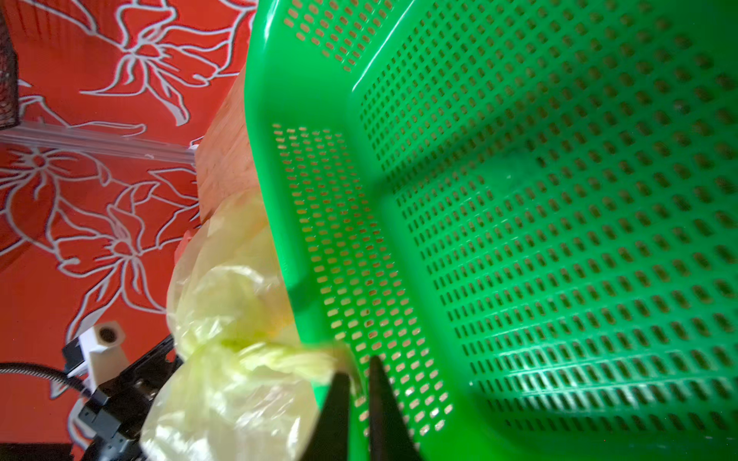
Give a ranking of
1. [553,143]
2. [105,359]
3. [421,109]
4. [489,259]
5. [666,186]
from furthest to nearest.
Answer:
[105,359], [421,109], [489,259], [553,143], [666,186]

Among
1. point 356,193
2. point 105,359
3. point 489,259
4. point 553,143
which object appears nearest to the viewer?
point 553,143

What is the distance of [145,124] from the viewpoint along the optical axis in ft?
2.029

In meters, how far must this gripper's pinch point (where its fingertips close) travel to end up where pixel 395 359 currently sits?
0.098

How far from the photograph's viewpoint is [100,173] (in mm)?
624

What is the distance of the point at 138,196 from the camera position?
66.5cm

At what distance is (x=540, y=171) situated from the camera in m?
0.154

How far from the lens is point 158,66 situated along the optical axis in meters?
0.477

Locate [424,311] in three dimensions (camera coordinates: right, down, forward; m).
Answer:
(0.051, 0.065, 0.208)

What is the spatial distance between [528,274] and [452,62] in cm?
14.8

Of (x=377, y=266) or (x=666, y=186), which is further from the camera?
(x=377, y=266)

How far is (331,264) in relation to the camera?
19.2 centimetres

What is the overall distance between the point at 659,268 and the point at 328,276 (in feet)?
0.583

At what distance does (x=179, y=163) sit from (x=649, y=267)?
925 mm

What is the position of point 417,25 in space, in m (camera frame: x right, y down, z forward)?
(0.046, -0.152, 0.210)

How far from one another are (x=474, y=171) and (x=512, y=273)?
0.069 metres

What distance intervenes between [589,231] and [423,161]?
11.3 cm

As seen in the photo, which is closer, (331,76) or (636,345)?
(636,345)

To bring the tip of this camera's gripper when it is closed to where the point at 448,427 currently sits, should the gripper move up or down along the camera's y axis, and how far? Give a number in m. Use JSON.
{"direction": "down", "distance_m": 0.078}

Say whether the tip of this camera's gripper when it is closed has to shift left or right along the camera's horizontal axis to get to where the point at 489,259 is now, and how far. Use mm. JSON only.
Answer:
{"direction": "right", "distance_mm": 87}

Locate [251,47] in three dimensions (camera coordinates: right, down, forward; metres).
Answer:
(-0.091, -0.139, 0.217)

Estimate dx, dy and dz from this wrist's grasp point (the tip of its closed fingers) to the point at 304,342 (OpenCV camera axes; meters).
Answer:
(-0.037, 0.019, 0.070)

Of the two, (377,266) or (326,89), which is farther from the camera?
(326,89)

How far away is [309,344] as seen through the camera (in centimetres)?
16.4

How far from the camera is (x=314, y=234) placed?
0.195 metres

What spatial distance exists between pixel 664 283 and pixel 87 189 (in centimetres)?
92.2

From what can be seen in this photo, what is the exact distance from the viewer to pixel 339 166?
0.238 m
